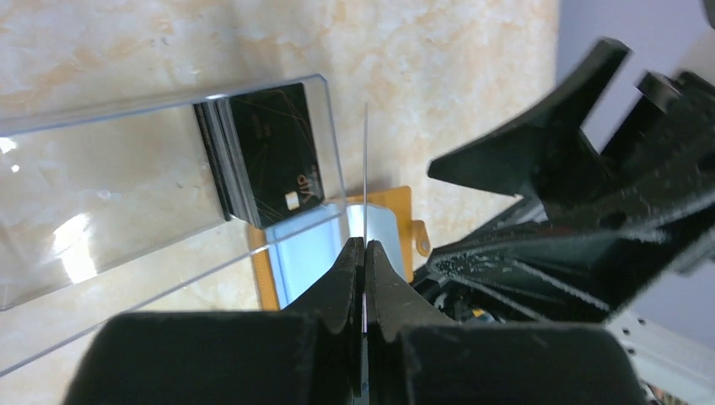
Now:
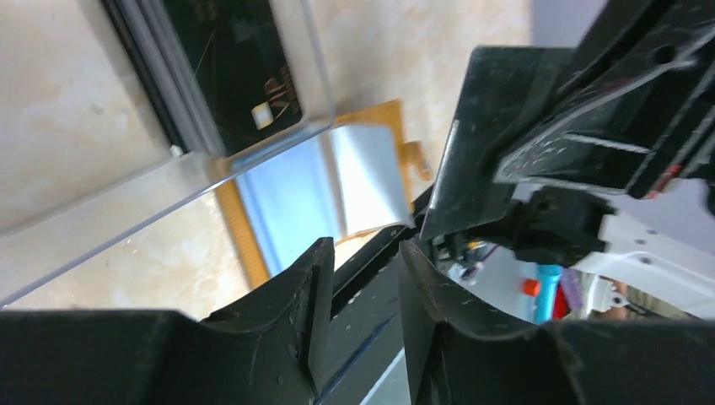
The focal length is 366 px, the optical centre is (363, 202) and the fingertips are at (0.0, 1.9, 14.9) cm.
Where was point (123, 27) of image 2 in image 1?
[207, 133]
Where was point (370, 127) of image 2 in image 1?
[378, 209]
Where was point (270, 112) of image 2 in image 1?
[297, 199]
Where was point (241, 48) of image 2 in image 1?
[283, 155]
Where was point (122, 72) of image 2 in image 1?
[200, 161]
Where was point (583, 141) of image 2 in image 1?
[524, 269]
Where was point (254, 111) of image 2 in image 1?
[287, 197]
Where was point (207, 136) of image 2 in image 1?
[250, 214]
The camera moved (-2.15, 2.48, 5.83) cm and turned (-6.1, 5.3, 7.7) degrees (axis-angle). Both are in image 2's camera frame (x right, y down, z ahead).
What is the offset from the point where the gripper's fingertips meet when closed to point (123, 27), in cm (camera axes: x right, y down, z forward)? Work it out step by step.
In image 1: (207, 133)
Lens distortion: small
With the camera's turn undone = (207, 133) rotated by (6.1, -5.3, -7.7) degrees = (150, 113)
Shift in y = 113 − 27 = 86 px
Pixels from centre = 113 − 202 = -89 px
Depth = (focal length × move down − pixels from centre × move ahead) ÷ shift = (366 × 2.48 − (-89) × 5.83) ÷ 86 = (907.68 − (-518.87)) ÷ 86 = 1426.55 ÷ 86 = 16.6 cm
Right of the camera ≈ -11.1 cm
Down from the camera ≈ -8.1 cm
Offset = (right, down, depth) − fingertips = (-11.1, -8.1, 16.6) − (0.0, 1.9, 14.9) = (-11.1, -10.0, 1.7) cm
Would the fingertips close on that exact spot? no
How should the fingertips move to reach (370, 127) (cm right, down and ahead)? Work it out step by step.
In image 1: (378, 209)
Lens distortion: small
With the camera's turn undone = (378, 209) rotated by (6.1, -5.3, -7.7) degrees = (342, 170)
Shift in y = 170 − 127 = 43 px
Pixels from centre = 170 − 202 = -32 px
Depth = (focal length × move down − pixels from centre × move ahead) ÷ shift = (366 × 2.48 − (-32) × 5.83) ÷ 43 = (907.68 − (-186.56)) ÷ 43 = 1094.24 ÷ 43 = 25.4 cm
Right of the camera = (x − centre x) × depth ÷ focal length = (370 − 363) × 25.4 ÷ 366 = 0.5 cm
Down from the camera = (y − centre y) × depth ÷ focal length = (127 − 202) × 25.4 ÷ 366 = -5.2 cm
Offset = (right, down, depth) − fingertips = (0.5, -5.2, 25.4) − (0.0, 1.9, 14.9) = (0.5, -7.1, 10.5) cm
Would the fingertips close on that exact spot? no
